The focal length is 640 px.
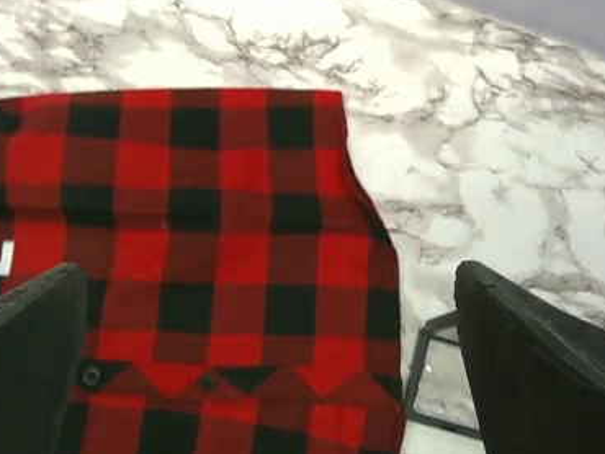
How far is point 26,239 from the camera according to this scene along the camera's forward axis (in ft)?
1.56

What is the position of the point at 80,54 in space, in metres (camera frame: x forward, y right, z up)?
(0.518, -0.183, 0.142)

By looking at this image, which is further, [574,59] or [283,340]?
[574,59]

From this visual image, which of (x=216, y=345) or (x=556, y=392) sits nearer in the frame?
(x=556, y=392)

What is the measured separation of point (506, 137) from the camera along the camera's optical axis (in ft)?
1.81

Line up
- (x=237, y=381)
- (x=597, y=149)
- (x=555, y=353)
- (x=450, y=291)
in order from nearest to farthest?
(x=555, y=353) < (x=237, y=381) < (x=450, y=291) < (x=597, y=149)

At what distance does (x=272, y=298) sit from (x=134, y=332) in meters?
0.10

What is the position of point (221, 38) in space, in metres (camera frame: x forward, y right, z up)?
(0.539, -0.069, 0.161)

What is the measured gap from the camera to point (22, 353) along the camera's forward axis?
0.11 meters

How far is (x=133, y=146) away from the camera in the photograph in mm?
495

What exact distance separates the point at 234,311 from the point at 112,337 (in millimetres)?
91

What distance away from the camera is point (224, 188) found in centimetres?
50.3

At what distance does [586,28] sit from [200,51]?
34.2cm

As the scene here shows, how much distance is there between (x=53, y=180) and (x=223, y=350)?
17.6 centimetres

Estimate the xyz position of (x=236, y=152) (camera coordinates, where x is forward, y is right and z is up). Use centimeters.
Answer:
(51.4, -5.3, 6.0)

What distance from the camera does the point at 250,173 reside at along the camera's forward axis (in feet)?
1.67

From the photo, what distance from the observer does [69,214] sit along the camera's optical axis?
0.47 metres

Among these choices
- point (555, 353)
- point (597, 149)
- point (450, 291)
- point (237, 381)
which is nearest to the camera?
point (555, 353)

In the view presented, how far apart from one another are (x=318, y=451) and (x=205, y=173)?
8.80 inches

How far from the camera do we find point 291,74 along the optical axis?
53.9 cm

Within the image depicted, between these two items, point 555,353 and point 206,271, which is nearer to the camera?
point 555,353

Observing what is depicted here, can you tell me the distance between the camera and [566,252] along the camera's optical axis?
1.755 ft

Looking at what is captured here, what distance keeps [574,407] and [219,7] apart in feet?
1.70
